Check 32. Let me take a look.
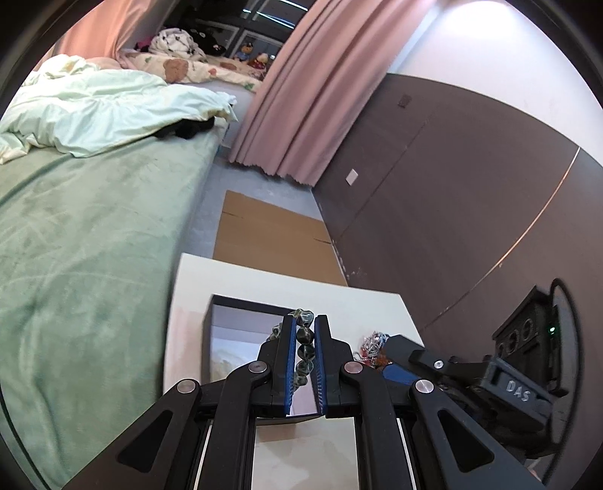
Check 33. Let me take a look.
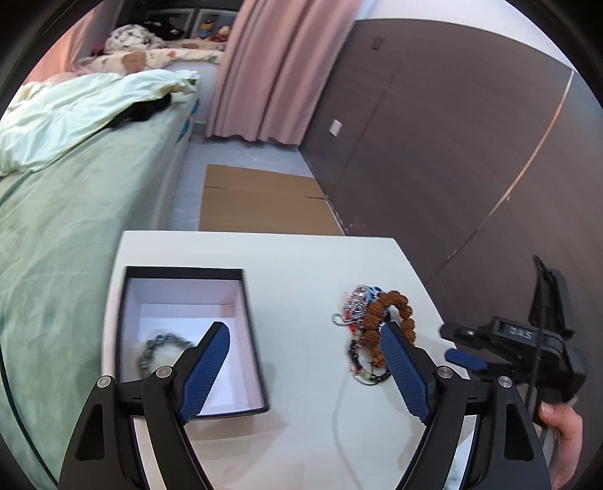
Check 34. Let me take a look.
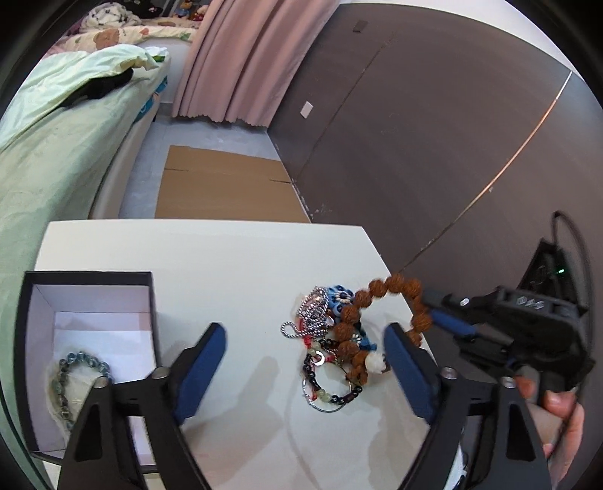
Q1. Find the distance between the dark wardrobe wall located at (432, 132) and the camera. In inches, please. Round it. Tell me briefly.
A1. I'd say 22 inches.

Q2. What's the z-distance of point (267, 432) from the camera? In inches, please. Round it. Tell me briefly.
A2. 6 inches from the camera.

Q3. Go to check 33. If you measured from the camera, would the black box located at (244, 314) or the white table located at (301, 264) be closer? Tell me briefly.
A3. The black box is nearer.

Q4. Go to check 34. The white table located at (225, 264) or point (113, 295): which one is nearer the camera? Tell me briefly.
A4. Point (113, 295), it seems.

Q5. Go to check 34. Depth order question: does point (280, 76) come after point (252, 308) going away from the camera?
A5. yes

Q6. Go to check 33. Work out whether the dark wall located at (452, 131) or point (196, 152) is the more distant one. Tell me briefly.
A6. Probably point (196, 152).

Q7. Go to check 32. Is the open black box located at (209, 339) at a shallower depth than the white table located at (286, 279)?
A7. yes

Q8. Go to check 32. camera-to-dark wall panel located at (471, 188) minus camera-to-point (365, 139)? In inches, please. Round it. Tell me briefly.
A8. Estimated -26 inches.

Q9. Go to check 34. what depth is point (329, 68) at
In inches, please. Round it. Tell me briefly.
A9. I'd say 36 inches.

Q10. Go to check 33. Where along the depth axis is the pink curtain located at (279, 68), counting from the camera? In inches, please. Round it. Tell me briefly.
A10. It's roughly 42 inches from the lens.

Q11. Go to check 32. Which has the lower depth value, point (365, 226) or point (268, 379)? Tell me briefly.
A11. That would be point (268, 379).

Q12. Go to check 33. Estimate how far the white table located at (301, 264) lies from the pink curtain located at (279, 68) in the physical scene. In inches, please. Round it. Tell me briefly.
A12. The distance is about 56 inches.

